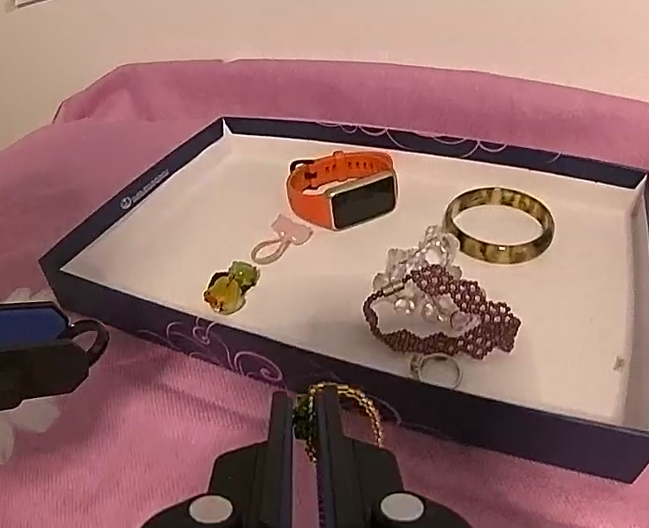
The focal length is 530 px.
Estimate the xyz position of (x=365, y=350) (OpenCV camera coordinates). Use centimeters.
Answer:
(1.8, 3.8, 22.9)

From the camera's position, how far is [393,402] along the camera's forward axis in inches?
7.40

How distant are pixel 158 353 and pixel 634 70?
360 millimetres

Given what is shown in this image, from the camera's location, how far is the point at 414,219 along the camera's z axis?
0.300 meters

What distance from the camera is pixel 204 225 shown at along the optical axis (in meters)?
0.320

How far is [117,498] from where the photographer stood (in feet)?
0.590

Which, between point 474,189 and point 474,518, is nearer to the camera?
point 474,518

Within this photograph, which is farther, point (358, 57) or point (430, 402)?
point (358, 57)

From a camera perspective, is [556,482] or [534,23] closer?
[556,482]

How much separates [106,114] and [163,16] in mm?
131

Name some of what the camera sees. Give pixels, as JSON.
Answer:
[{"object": "thin gold chain", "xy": [355, 405]}]

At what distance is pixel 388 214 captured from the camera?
307 millimetres

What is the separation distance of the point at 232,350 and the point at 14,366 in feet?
0.317

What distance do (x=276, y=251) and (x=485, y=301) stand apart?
115 mm

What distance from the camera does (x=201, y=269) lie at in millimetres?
286

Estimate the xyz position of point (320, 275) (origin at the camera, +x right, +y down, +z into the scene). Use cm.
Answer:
(-0.2, 0.6, 27.2)

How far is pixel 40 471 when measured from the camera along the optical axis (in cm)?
18.9

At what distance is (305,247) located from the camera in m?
0.291
